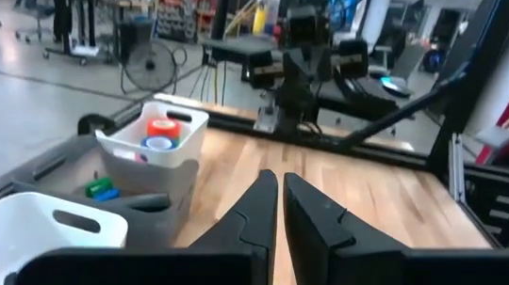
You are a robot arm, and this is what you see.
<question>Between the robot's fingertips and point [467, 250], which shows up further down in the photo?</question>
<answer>Point [467, 250].</answer>
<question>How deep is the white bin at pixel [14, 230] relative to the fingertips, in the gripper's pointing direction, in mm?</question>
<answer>179 mm.</answer>
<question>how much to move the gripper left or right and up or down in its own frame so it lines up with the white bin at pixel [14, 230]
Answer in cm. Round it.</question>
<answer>27 cm left; 16 cm down.</answer>
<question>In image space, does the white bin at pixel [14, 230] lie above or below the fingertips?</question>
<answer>Below.</answer>
